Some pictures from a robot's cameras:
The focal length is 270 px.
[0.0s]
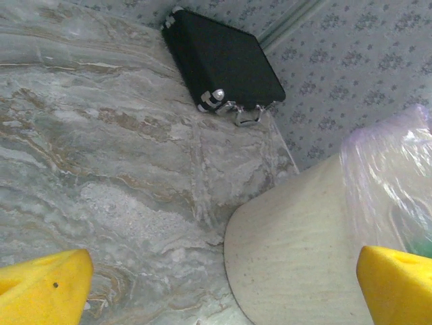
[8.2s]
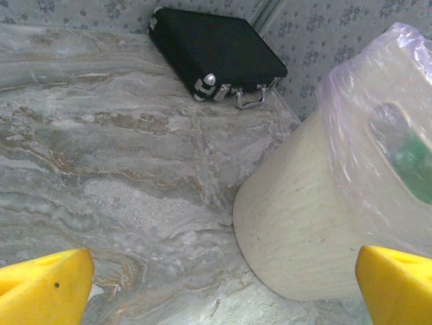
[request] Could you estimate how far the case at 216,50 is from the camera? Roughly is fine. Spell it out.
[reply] fifty-four centimetres
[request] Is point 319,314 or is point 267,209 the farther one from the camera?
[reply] point 319,314
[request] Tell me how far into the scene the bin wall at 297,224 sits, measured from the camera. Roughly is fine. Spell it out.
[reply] twenty-nine centimetres
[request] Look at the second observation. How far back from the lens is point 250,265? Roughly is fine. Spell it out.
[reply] thirty-seven centimetres
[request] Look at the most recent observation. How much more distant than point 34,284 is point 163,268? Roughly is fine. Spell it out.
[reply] twenty-six centimetres
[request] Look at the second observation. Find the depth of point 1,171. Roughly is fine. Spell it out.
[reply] twenty-nine centimetres
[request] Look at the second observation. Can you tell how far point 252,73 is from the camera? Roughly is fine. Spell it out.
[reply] fifty-seven centimetres
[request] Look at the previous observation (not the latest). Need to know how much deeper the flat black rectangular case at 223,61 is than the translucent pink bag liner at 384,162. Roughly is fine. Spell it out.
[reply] twenty-nine centimetres
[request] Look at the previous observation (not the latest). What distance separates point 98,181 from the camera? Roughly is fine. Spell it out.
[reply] thirty-two centimetres
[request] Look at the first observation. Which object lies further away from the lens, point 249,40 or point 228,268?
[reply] point 249,40
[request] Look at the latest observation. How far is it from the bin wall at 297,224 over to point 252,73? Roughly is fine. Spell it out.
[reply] thirty-eight centimetres
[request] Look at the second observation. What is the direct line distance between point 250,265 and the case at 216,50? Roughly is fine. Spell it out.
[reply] forty-one centimetres
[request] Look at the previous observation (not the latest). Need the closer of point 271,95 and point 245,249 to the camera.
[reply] point 245,249
